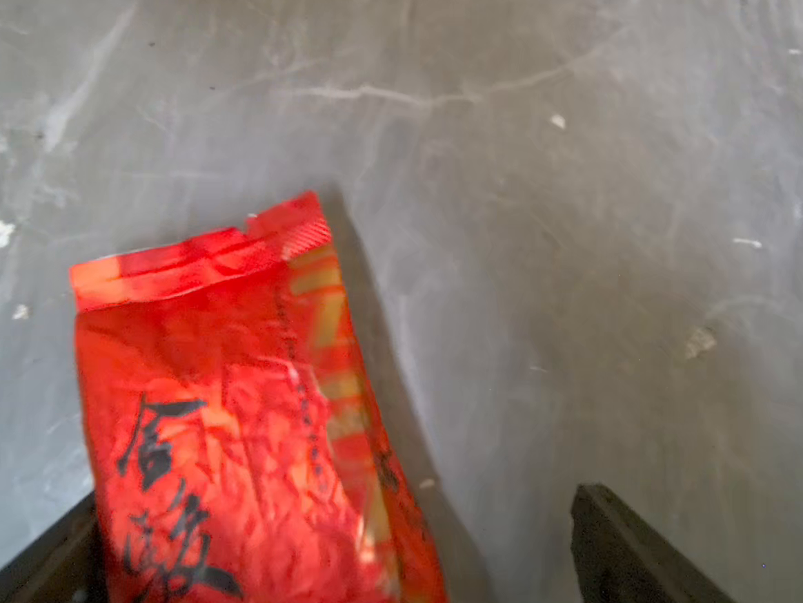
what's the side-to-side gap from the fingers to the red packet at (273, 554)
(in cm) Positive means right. -1.2
